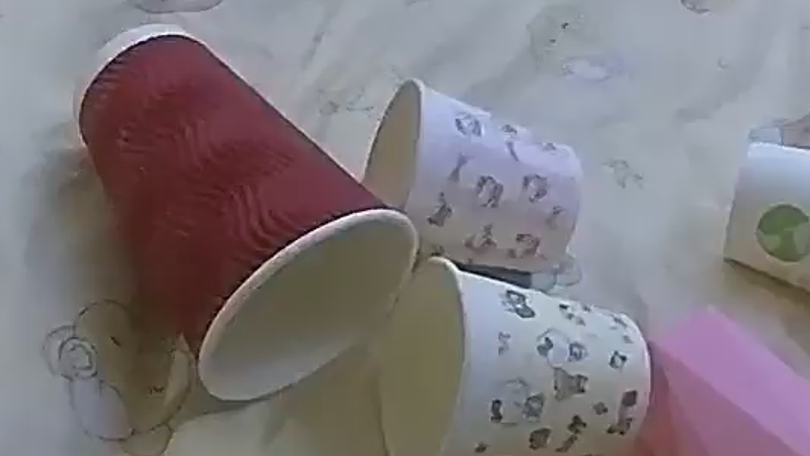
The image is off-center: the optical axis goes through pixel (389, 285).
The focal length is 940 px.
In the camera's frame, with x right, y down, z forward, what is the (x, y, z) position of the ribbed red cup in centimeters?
[-4.3, 0.1, 27.9]

